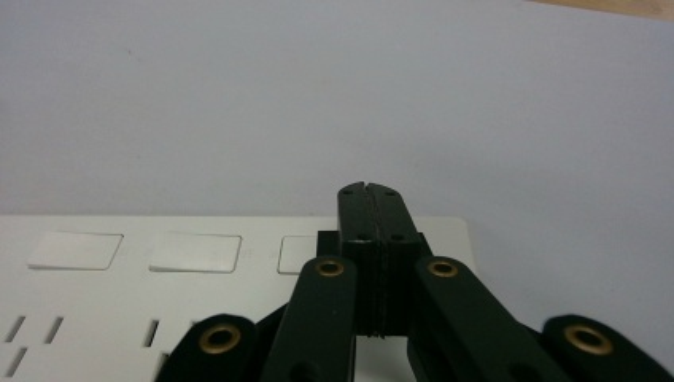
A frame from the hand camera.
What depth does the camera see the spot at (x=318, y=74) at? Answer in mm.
From where the picture was taken, the spot at (x=318, y=74) is about 216mm away.
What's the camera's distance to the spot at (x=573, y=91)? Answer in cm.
From the lens, the spot at (x=573, y=91) is about 19.1cm away.
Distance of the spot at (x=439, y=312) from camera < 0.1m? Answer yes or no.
Yes
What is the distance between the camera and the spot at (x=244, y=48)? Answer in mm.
From the lens, the spot at (x=244, y=48) is about 240mm away.
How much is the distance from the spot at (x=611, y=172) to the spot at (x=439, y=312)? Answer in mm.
The real-world distance between the spot at (x=611, y=172) and the spot at (x=439, y=312) is approximately 147mm.
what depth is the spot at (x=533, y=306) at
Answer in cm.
The spot at (x=533, y=306) is at a depth of 12.3cm.
